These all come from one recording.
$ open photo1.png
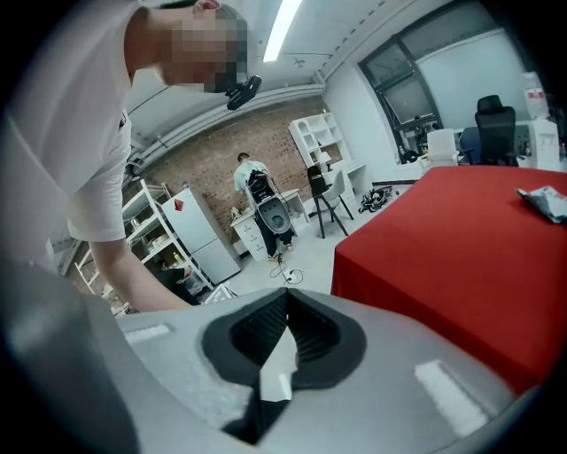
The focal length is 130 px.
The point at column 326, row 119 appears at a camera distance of 2.4 meters.
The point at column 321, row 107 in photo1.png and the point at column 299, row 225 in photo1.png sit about 2.8 meters from each other.
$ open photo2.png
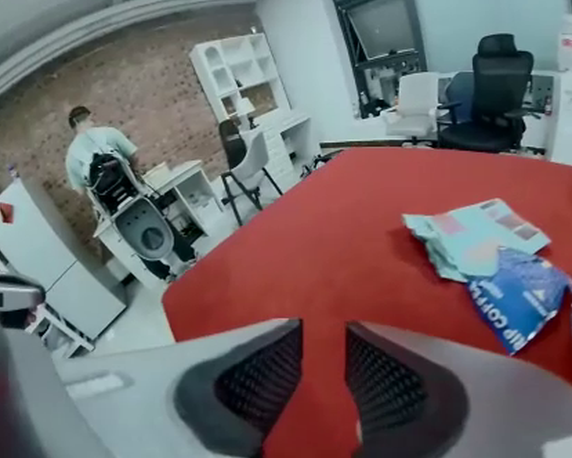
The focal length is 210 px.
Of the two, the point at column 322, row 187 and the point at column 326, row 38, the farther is the point at column 326, row 38.
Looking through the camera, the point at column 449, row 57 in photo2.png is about 1.4 meters away.
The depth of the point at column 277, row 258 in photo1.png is 1.9 meters.
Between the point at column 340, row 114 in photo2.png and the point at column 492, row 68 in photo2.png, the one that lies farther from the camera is the point at column 340, row 114 in photo2.png.
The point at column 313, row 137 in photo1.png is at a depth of 2.3 meters.
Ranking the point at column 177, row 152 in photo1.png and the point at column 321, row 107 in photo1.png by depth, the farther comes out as the point at column 321, row 107 in photo1.png.
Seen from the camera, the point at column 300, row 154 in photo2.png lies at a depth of 3.1 meters.
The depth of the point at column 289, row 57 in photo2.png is 2.4 meters.
